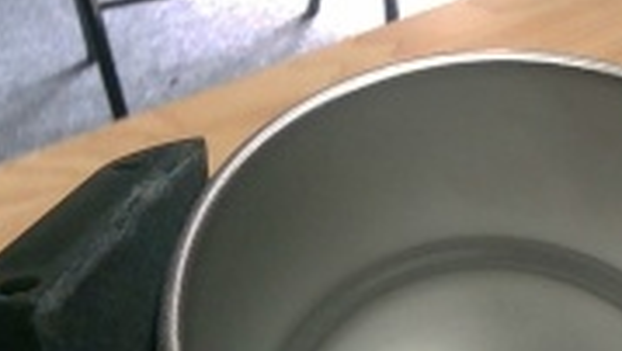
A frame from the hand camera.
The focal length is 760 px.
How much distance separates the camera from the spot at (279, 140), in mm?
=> Estimated at 87 millimetres.
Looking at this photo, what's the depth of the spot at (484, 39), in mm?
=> Its depth is about 414 millimetres.
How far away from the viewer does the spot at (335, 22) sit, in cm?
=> Maybe 151.9 centimetres.
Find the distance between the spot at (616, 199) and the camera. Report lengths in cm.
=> 9.8 centimetres or so.
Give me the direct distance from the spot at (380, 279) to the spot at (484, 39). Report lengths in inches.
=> approx 13.0 inches
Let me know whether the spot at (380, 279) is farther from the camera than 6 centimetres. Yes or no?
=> yes
